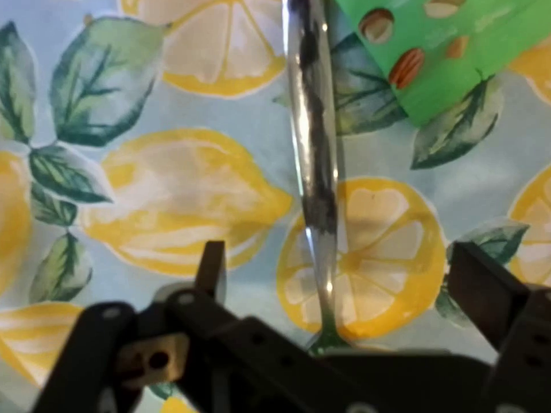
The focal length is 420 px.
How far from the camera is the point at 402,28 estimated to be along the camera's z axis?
14.3 cm

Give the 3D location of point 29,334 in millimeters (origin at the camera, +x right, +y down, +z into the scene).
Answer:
(-111, 57, 186)

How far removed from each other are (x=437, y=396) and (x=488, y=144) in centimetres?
11.2

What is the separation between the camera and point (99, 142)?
0.166 m

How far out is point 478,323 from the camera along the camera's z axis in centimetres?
14.3

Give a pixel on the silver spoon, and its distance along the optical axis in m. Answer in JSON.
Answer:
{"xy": [317, 125], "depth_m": 0.160}

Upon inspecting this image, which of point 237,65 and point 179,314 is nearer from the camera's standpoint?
point 179,314

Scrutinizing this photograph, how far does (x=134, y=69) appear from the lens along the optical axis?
15.6 cm

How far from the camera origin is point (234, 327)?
0.095 m

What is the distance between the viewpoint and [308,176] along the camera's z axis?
16.7 centimetres

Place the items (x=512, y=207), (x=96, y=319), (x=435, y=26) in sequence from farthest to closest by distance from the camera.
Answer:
(x=512, y=207) > (x=435, y=26) > (x=96, y=319)

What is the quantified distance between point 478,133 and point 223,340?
0.418 ft

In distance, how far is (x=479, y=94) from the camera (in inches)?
6.20

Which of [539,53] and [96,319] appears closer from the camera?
[96,319]

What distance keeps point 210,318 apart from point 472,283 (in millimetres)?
94

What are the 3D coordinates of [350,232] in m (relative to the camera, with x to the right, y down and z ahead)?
(0.032, 0.011, 0.180)

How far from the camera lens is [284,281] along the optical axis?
0.620 ft

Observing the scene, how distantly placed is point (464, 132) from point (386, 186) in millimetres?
35
